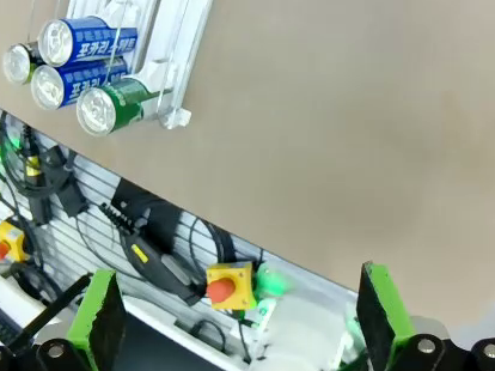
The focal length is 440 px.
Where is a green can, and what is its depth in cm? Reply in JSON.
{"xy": [108, 108], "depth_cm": 42.9}
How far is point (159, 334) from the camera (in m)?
0.799
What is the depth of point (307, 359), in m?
0.596
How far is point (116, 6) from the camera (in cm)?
53.8
